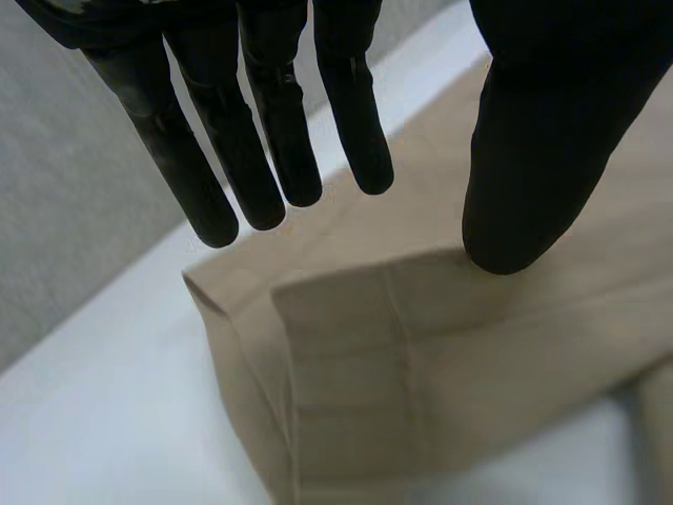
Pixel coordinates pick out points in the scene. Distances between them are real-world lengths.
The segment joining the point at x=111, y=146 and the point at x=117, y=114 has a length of 4 cm.
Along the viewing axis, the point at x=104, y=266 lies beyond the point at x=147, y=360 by 14 cm.
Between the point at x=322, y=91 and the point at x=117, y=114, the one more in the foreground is the point at x=117, y=114.
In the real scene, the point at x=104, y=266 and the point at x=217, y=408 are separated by 31 cm, point to point.
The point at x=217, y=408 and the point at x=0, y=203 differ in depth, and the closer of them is the point at x=217, y=408.
